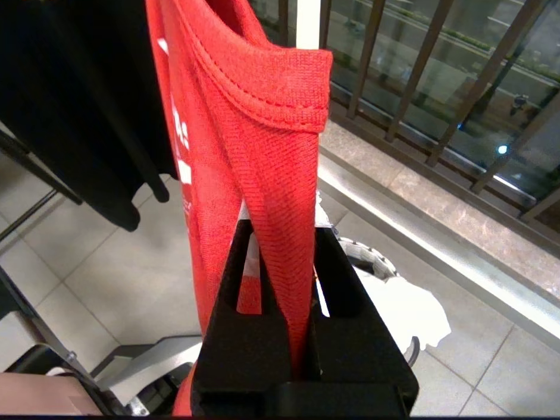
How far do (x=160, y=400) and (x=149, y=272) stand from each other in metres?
0.49

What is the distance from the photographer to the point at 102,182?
56.3cm

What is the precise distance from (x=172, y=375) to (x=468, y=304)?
2.727 ft

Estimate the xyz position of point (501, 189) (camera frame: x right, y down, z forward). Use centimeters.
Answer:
(51.3, -4.8, 95.0)

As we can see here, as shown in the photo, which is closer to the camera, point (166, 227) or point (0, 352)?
point (0, 352)

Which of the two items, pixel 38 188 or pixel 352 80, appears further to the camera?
pixel 38 188

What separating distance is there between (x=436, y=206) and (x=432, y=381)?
1.546 feet

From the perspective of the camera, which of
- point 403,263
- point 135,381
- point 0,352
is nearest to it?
point 0,352

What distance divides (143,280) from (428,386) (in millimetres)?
913

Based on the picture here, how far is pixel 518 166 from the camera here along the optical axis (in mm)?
905

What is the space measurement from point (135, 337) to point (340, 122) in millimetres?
905

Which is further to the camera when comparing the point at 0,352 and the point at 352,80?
the point at 352,80

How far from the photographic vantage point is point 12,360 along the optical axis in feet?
1.28

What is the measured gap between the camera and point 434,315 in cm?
79.7

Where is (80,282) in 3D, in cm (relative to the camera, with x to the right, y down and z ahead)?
(-69.3, 25.0, 127.3)

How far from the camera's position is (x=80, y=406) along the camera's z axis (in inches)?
14.28

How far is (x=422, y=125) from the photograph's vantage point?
3.293ft

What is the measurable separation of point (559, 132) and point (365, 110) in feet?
1.48

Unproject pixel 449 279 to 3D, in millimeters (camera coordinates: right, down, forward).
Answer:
(486, 204, 1168)

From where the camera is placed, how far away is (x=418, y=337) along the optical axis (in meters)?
0.79

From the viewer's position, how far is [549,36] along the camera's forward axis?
704mm

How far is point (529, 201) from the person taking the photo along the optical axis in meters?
0.93

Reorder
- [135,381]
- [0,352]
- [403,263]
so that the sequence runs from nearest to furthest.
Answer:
1. [0,352]
2. [135,381]
3. [403,263]
